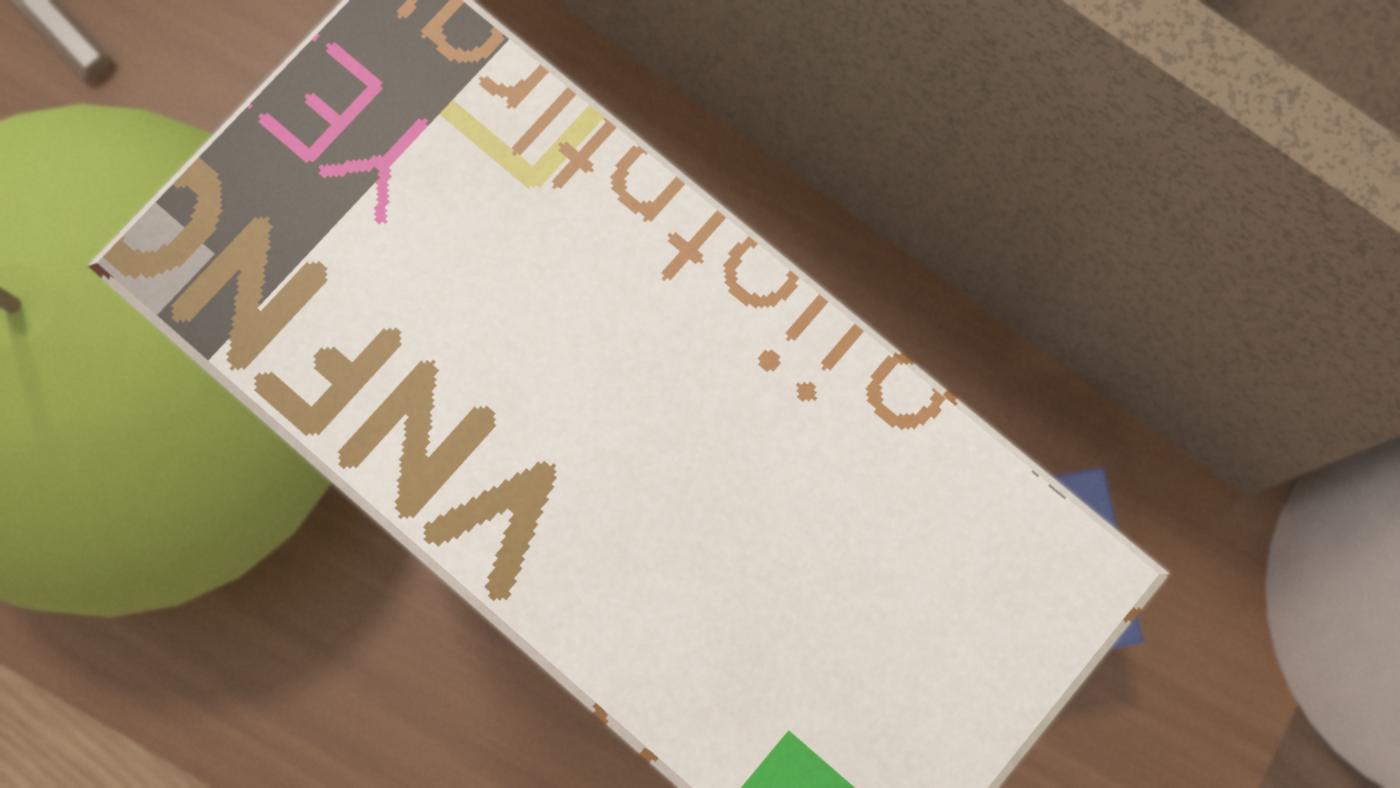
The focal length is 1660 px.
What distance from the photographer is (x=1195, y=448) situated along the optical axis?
0.995ft

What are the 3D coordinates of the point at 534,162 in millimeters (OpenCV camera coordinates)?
(-14, -20, 145)

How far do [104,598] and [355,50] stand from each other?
0.458ft

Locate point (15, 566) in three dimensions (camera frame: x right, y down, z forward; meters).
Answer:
(-0.102, 0.026, 0.246)

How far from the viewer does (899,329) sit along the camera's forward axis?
0.314 metres

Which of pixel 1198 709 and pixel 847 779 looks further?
pixel 1198 709

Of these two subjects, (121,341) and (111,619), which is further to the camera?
(111,619)

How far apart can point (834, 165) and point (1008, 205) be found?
4.6cm

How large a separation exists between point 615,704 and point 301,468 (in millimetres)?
136

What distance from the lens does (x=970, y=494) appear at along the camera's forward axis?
14.0cm

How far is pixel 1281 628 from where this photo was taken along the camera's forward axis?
298mm

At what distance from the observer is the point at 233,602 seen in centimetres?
30.4

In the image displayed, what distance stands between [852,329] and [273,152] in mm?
53

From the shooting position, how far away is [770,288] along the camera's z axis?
5.63 inches

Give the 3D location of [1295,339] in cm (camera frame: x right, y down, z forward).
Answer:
(8.5, -0.8, 23.6)

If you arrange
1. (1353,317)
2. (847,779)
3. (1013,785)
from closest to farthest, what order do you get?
(847,779)
(1353,317)
(1013,785)

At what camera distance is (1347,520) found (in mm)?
271

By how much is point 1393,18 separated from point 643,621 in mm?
250

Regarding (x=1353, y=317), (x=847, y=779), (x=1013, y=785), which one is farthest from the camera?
(x=1013, y=785)

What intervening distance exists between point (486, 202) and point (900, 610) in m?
0.050

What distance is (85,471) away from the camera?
23.8cm

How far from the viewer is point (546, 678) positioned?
30.1 centimetres

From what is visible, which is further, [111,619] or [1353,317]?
[111,619]
